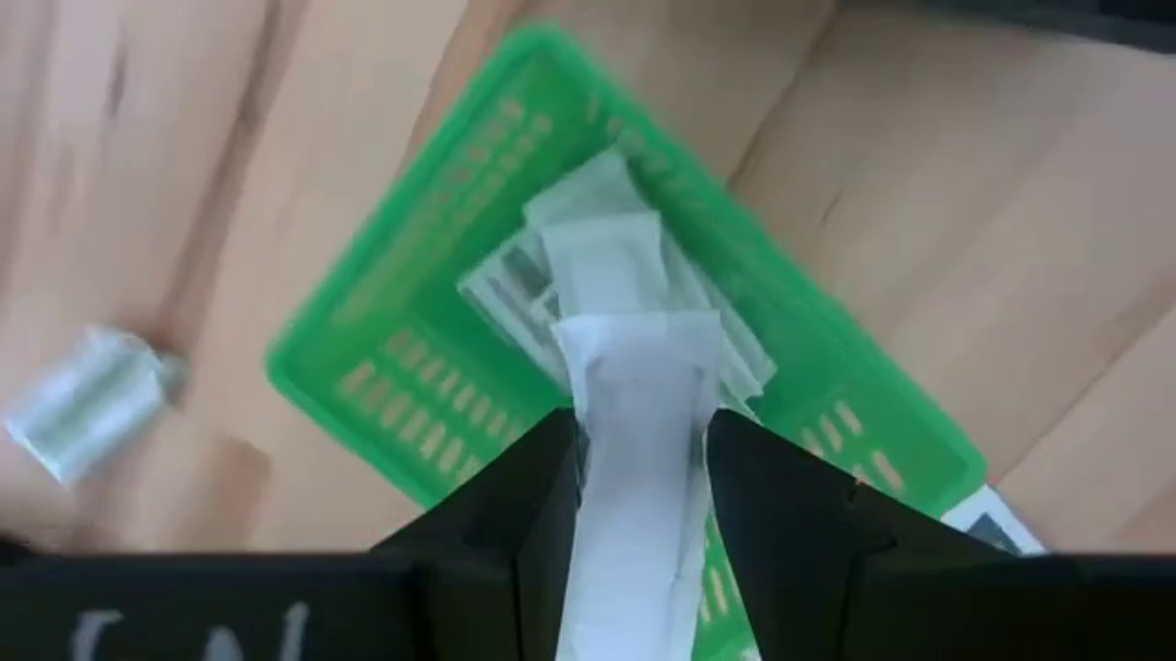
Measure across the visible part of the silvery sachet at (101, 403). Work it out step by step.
Physical size: about 3.7 cm
Edge pixels: (63, 363), (135, 438)
Size in the image = sqrt((135 - 63)^2 + (438 - 363)^2) = 104 px
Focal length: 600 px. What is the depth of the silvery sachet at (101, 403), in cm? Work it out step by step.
Depth = focal length * physical size / size in the image = 600 * 3.7 / 104 = 21.3 cm
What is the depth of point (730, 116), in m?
0.175
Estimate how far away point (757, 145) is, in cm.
17.7
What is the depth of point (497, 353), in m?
0.202
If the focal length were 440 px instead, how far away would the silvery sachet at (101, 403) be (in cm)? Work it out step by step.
Depth = focal length * physical size / size in the image = 440 * 3.7 / 104 = 15.7 cm
